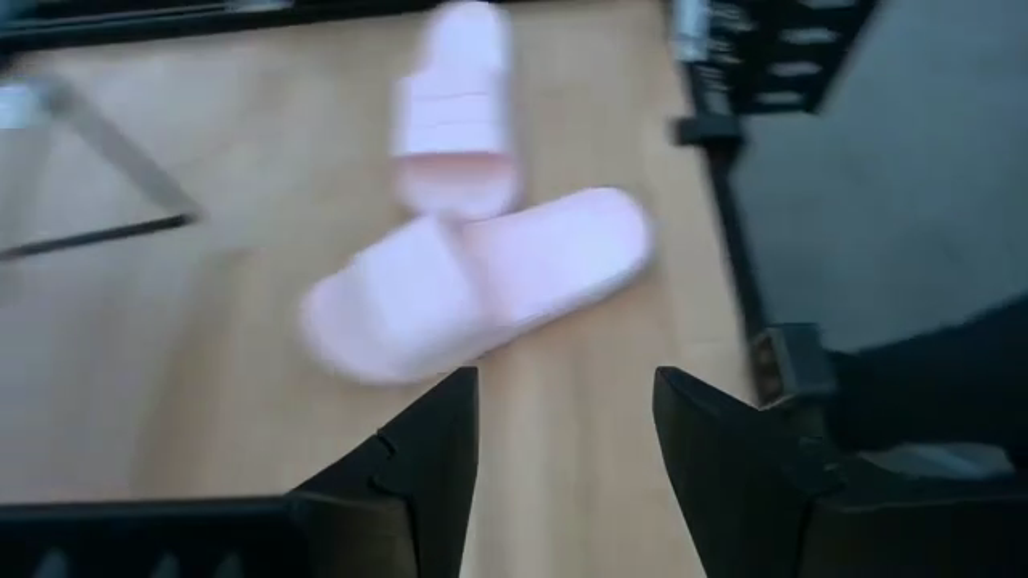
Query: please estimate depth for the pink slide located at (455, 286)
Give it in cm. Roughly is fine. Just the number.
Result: 32
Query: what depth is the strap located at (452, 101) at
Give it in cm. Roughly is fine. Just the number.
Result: 43
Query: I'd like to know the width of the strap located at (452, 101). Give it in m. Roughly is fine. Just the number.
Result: 0.09
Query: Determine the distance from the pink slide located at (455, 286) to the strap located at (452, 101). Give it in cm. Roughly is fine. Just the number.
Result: 19
